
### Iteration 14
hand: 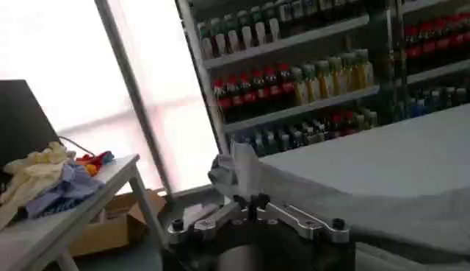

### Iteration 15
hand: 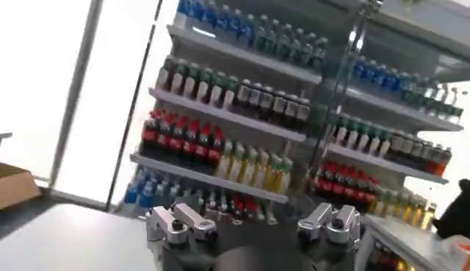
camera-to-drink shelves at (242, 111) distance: 1.38 metres
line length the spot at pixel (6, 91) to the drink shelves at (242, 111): 1.77 metres
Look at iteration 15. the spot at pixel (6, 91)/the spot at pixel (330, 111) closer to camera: the spot at pixel (330, 111)
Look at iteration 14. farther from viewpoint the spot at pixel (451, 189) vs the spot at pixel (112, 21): the spot at pixel (112, 21)
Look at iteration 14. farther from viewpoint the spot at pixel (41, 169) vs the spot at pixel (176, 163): the spot at pixel (176, 163)
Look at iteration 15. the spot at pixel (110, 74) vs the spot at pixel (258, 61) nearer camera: the spot at pixel (258, 61)
